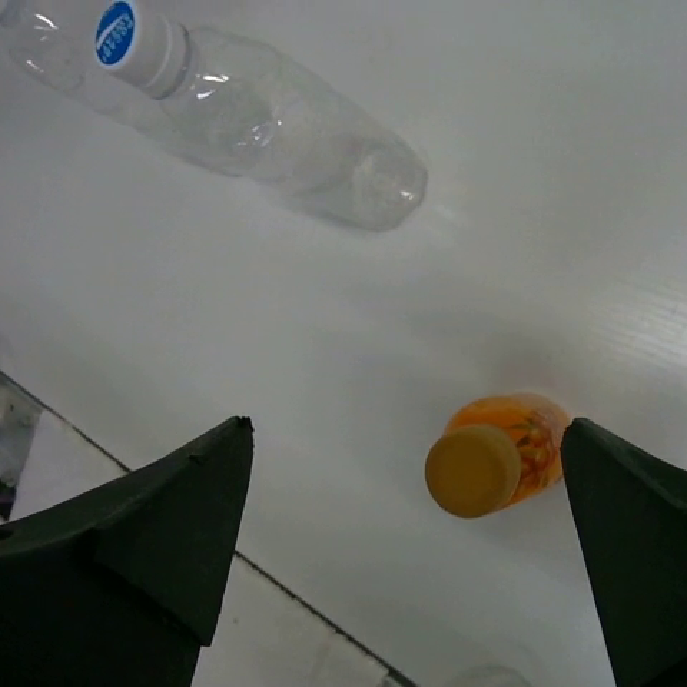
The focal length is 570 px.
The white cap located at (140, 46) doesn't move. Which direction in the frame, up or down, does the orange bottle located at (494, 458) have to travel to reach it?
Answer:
up
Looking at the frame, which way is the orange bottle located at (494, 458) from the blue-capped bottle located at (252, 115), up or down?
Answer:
down
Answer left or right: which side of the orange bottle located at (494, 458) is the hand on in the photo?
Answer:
left
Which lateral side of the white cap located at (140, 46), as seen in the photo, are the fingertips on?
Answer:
right
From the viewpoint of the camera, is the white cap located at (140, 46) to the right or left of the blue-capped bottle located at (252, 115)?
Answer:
left
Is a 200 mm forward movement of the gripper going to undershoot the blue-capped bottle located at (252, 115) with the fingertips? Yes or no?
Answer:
no
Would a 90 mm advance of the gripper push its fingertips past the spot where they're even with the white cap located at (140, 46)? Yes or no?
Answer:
no
